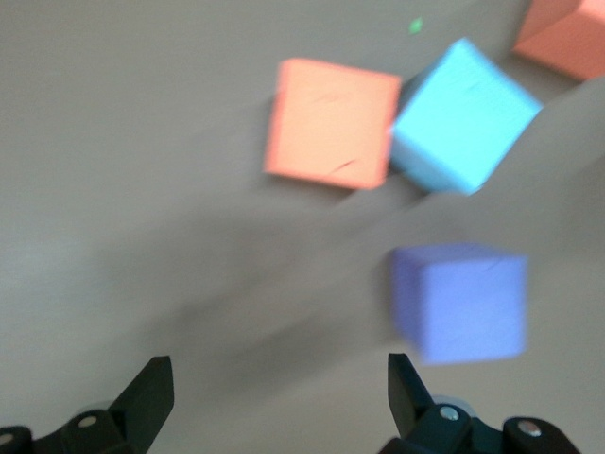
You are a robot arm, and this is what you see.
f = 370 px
- EE-frame vertical error the purple cube near (458,292): 1.6 cm up
- the orange block near (333,109) left/right from fingers: 2.7 cm to the right
- the light blue cube near (465,113) offset from fingertips: 10.0 cm to the right, then 11.8 cm up, then 5.1 cm forward
- the purple cube near (458,292) approach depth from the gripper tips: 5.1 cm
- the purple cube near (458,292) side relative to gripper (left/right): Right
- Up/down to aim the gripper at the orange block near (333,109) (camera frame): Up
